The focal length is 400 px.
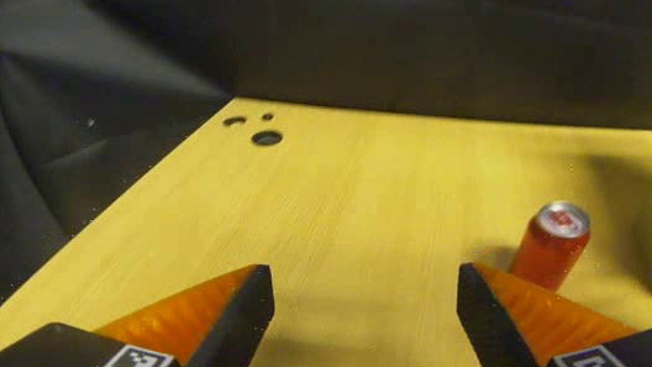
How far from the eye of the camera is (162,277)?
437 mm

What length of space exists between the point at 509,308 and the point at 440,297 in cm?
30.1

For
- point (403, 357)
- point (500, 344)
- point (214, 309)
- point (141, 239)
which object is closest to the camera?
point (500, 344)

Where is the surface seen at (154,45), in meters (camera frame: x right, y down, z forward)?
(-0.340, -0.283, 0.683)

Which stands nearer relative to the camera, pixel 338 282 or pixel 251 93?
pixel 338 282

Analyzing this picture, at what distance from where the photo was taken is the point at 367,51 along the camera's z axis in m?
0.591

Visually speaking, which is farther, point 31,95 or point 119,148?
point 119,148

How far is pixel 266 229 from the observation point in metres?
0.506

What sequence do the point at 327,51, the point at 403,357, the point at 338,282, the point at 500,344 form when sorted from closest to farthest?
the point at 500,344, the point at 403,357, the point at 338,282, the point at 327,51

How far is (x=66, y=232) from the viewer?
0.784 metres

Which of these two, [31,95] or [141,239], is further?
[31,95]

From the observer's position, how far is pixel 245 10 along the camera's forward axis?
1.908 ft

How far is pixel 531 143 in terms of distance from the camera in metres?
0.617

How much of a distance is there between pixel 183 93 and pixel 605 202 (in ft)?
2.593

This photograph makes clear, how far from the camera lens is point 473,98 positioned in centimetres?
61.3

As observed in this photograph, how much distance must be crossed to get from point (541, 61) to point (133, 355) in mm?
624

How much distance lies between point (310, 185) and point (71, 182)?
1.858ft

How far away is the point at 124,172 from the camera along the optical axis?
2.692 ft

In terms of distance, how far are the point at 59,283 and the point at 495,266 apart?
1.731 ft

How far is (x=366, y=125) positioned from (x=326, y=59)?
0.154 metres

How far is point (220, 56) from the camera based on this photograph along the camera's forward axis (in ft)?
2.208

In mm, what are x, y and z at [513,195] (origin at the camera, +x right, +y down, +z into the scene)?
(258, 30, 520)

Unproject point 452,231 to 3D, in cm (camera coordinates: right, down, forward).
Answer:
(15.4, 7.3, 48.1)
